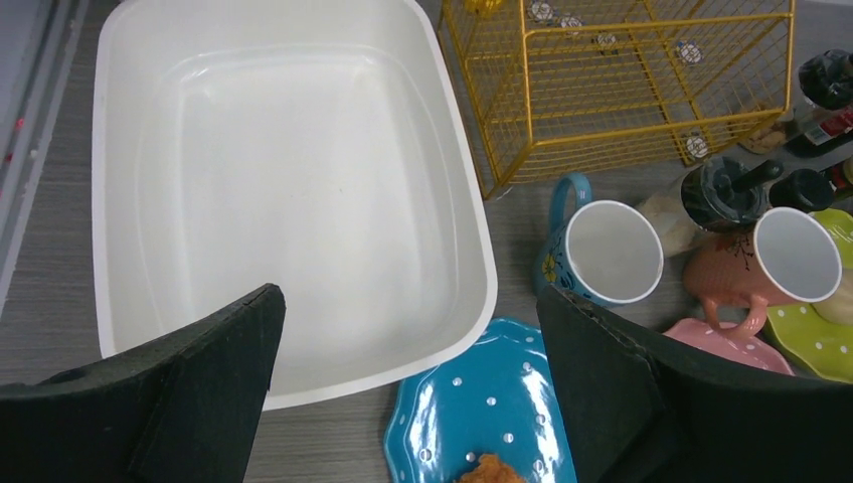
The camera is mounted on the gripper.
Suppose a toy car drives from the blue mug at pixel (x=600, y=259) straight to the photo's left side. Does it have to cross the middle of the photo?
yes
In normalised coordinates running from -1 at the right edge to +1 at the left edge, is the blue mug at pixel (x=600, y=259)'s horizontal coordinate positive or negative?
negative
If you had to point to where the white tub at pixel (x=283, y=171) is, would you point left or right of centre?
left
